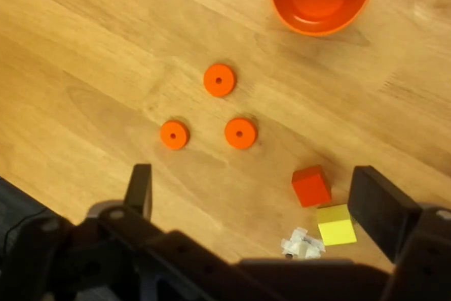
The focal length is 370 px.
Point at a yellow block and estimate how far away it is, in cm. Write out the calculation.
Position in the image: (335, 230)
Edge pixels: (333, 206), (339, 243)
Apparent size = sqrt((339 - 333)^2 + (243 - 206)^2) = 37 px
True size: about 4.0 cm
Depth = focal length * true size / apparent size = 370 * 4.0 / 37 = 40.0 cm
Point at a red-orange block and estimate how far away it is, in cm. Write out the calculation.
Position in the image: (308, 184)
Edge pixels: (305, 168), (316, 204)
Apparent size = sqrt((316 - 305)^2 + (204 - 168)^2) = 38 px
True size: about 4.0 cm
Depth = focal length * true size / apparent size = 370 * 4.0 / 38 = 38.9 cm
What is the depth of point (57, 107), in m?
0.52
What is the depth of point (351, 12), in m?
0.31
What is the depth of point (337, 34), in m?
0.37
